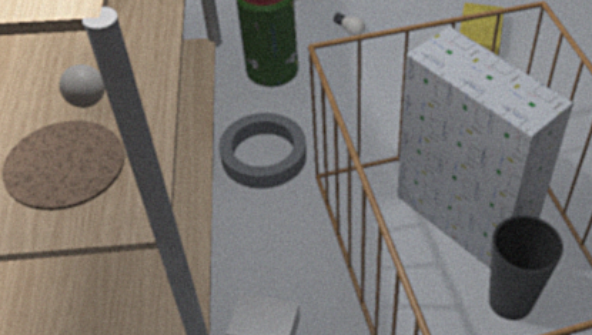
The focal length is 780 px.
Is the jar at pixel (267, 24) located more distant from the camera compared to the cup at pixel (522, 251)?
Yes

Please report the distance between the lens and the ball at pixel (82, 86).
Around 697 millimeters

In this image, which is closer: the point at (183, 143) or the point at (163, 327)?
The point at (163, 327)

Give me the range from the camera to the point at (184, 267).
Around 639 millimeters

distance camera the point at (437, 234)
Around 884 millimeters

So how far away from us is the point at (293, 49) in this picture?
Around 1028 millimeters

